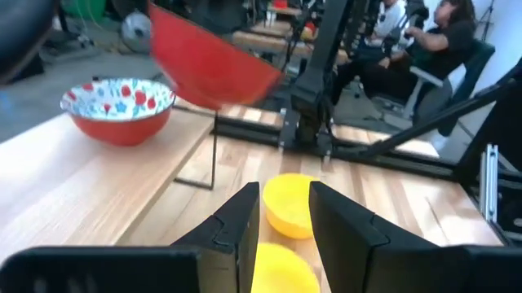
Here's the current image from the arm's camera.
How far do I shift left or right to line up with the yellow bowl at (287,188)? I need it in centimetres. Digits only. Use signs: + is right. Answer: +3.3
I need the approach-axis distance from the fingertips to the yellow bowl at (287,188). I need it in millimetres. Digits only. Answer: 326
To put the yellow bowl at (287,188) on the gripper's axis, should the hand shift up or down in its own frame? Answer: down
